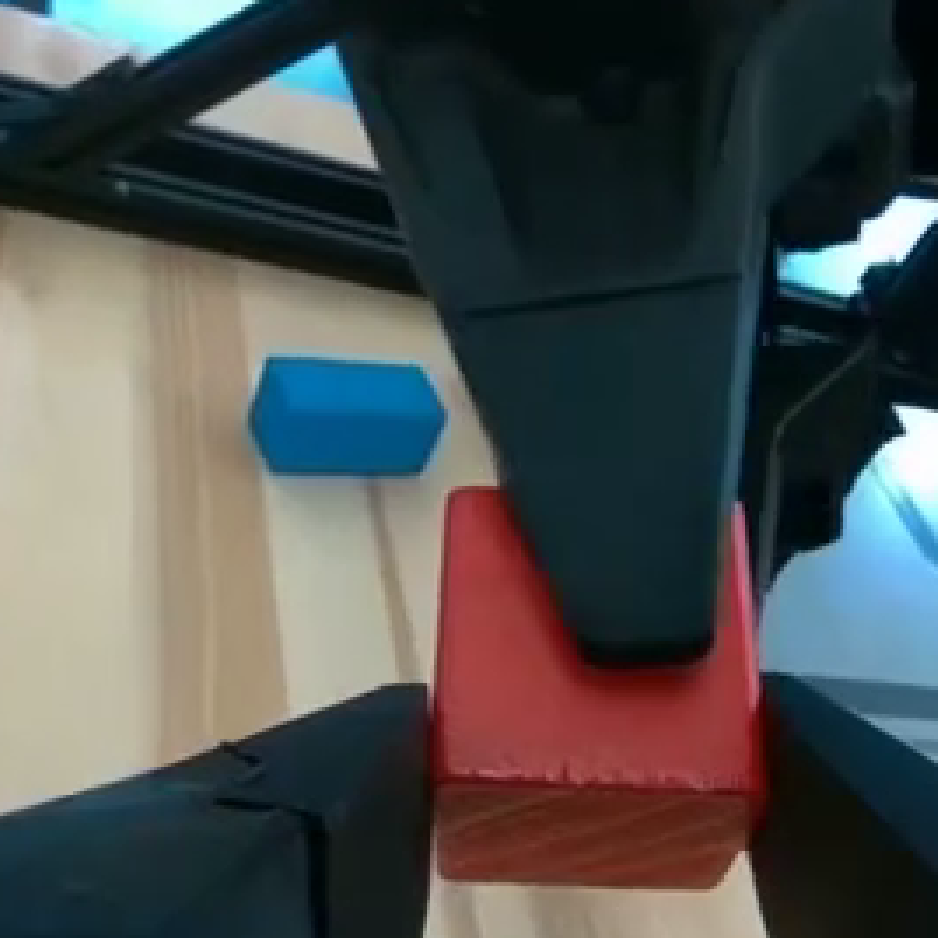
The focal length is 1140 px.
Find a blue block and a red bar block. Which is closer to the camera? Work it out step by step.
Blue block: pixel (344, 418), depth ≈ 39.0 cm
Red bar block: pixel (593, 757), depth ≈ 9.7 cm
Compare the depths: 9.7 < 39.0
Closer: red bar block
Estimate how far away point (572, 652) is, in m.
0.101
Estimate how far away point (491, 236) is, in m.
0.107
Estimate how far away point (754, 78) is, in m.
0.108
